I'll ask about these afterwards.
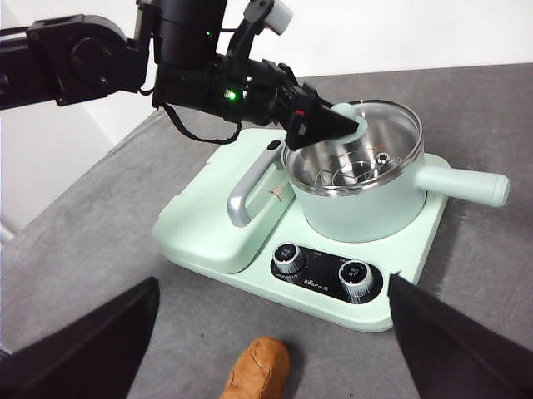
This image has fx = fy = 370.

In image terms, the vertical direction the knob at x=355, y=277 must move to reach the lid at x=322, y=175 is up.
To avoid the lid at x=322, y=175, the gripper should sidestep left.
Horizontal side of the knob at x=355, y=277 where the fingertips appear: left
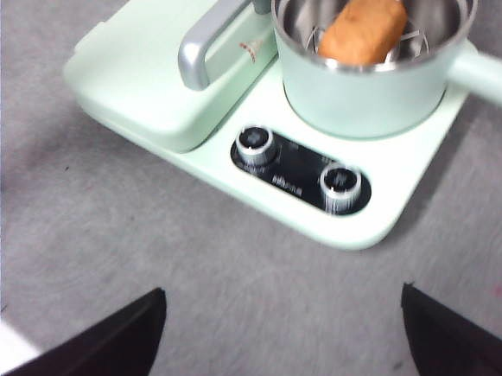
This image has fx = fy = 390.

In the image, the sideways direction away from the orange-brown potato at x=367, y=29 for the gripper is left.
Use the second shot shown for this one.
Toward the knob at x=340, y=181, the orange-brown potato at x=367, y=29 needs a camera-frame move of 1.7 cm left, 11.3 cm down and 1.9 cm forward.
